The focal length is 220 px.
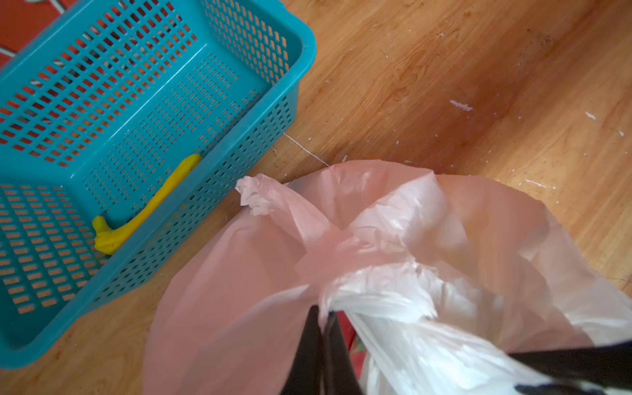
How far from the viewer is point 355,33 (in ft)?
1.05

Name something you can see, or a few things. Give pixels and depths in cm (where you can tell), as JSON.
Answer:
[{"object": "teal basket", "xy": [300, 37], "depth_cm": 19.9}, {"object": "knot", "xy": [341, 248]}, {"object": "plastic bag", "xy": [239, 273]}]

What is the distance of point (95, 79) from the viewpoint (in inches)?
10.95

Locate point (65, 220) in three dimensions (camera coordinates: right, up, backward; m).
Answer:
(-0.311, -0.035, -0.270)

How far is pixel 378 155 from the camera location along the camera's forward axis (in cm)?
27.5

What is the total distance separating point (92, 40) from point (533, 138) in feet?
1.74

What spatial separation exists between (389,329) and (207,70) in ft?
1.25

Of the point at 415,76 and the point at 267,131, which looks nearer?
the point at 267,131

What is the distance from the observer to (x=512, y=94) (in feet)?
0.90

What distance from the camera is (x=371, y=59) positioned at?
30.8 cm

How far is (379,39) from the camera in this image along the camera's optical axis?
31.4cm

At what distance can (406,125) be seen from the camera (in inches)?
11.05

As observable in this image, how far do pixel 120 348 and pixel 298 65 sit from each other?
1.160 feet

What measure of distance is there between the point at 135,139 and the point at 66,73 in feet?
0.29

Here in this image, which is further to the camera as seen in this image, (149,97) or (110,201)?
(149,97)

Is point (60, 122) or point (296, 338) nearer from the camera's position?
point (296, 338)

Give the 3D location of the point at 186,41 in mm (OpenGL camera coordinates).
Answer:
(-197, 202, -322)

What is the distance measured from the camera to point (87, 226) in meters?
0.28
